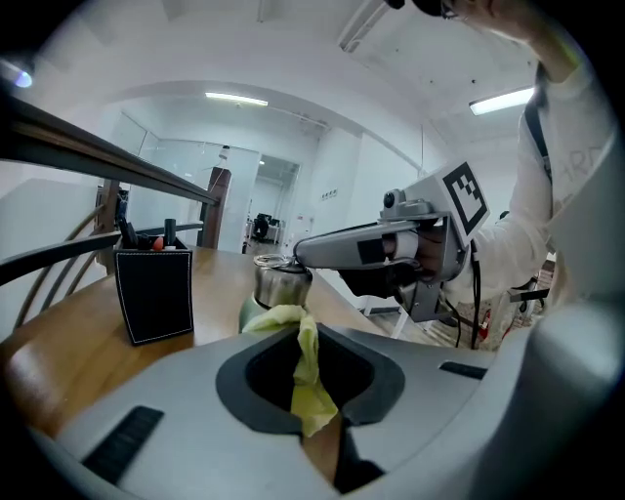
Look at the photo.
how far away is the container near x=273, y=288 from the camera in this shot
11.3 cm.
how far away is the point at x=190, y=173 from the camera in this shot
249.2 cm.
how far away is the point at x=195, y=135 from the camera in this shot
226.3 cm.
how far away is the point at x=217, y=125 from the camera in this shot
235.2 cm.
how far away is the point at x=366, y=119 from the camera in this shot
133.1 cm.
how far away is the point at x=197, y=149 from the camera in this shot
240.9 cm.
